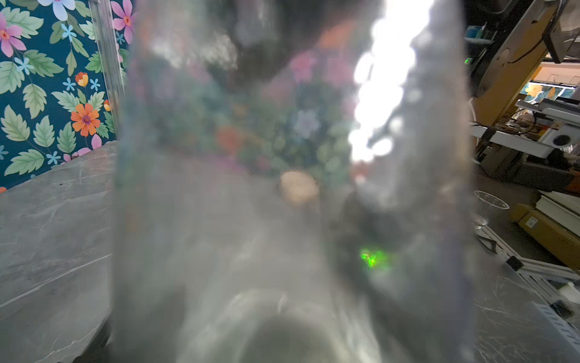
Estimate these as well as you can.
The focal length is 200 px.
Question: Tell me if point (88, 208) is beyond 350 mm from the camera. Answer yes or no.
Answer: yes

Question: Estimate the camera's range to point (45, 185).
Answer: Point (45, 185) sits about 470 mm away.

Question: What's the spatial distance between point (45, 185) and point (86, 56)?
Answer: Around 341 mm, point to point.

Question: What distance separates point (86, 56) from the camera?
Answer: It's about 553 mm away.

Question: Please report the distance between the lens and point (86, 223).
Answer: 412 mm, roughly.

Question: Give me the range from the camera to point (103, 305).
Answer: 301 mm.

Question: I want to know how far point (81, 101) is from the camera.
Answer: Roughly 568 mm from the viewpoint.

